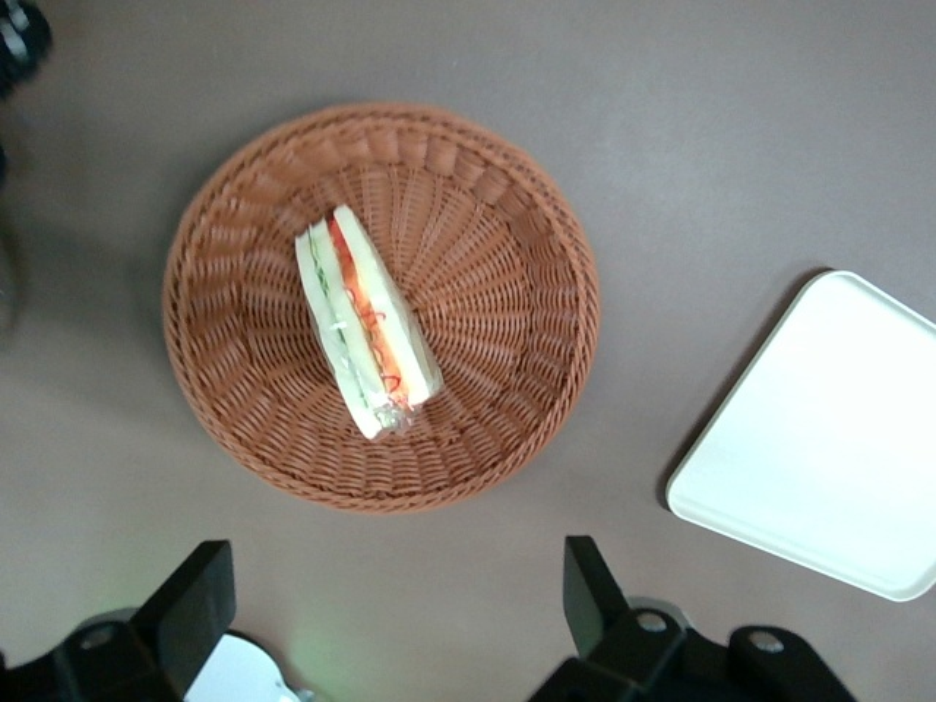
closer to camera (the round wicker basket vs the sandwich): The sandwich
estimated width of the round wicker basket: 0.287 m
